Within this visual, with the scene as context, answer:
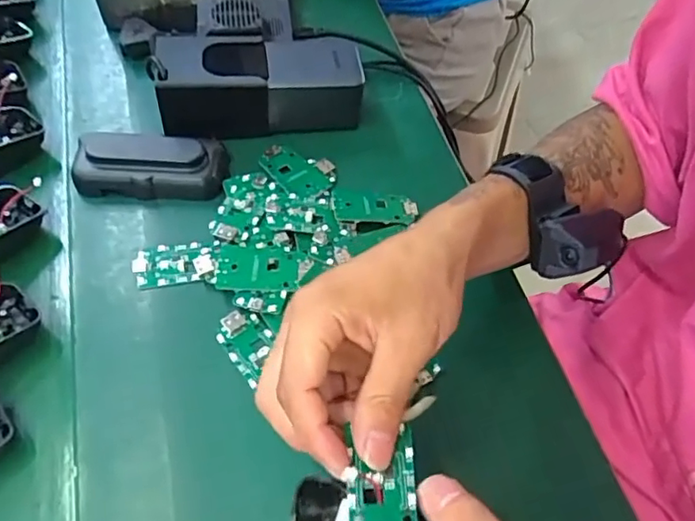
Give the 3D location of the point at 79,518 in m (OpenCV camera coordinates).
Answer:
(-0.147, 0.141, 0.320)

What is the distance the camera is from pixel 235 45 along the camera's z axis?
1.489 ft

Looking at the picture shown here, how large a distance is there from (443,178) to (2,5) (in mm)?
424

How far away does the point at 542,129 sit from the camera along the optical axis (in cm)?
172.1

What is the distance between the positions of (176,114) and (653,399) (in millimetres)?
402

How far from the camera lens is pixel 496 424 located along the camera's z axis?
35.4 centimetres

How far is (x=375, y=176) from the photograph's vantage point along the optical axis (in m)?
0.45

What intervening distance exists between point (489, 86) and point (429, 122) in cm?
40.9

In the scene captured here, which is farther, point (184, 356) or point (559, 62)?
point (559, 62)

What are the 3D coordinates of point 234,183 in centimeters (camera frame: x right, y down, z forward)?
(-8.4, -5.8, 43.2)

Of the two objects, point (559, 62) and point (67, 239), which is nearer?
point (67, 239)

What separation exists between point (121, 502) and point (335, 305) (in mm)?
173

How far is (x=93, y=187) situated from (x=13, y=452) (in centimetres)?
18.5

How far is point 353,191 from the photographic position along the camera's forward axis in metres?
0.44

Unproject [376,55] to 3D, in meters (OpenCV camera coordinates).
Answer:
(0.027, -0.185, 0.521)

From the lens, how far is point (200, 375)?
0.36 meters

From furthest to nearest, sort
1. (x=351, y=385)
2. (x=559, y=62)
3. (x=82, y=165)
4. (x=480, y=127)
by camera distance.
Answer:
(x=559, y=62), (x=480, y=127), (x=82, y=165), (x=351, y=385)

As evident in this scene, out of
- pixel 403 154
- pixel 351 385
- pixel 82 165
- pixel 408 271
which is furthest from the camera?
pixel 403 154

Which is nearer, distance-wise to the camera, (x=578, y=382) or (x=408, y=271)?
(x=408, y=271)

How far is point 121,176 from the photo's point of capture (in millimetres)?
421

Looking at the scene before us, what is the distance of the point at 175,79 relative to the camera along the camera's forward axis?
1.382ft

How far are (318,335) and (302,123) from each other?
25.6 centimetres

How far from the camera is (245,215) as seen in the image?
0.41 meters
